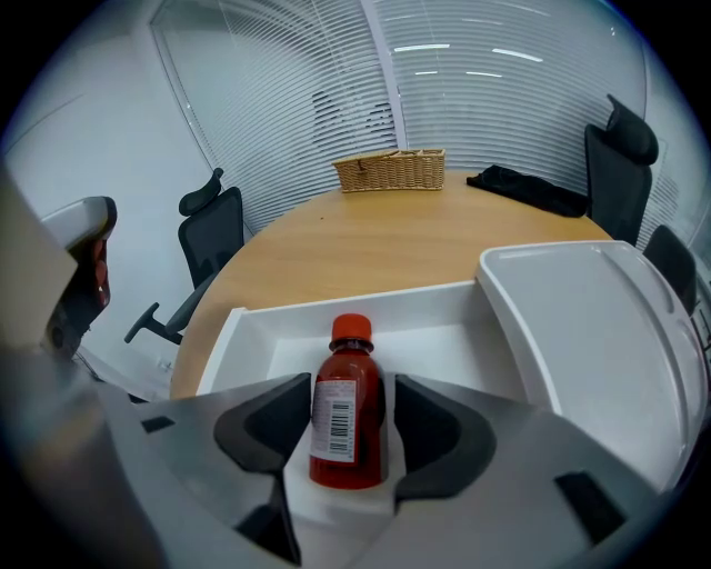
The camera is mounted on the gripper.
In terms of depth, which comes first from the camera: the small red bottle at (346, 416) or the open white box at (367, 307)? the small red bottle
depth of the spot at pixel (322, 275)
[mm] approximately 235 mm
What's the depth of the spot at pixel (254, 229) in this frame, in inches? approximately 41.1 in
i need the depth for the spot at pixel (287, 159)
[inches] approximately 24.6 in
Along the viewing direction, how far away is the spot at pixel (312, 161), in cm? approximately 61.2 cm
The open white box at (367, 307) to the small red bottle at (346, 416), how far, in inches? approximately 2.6 in
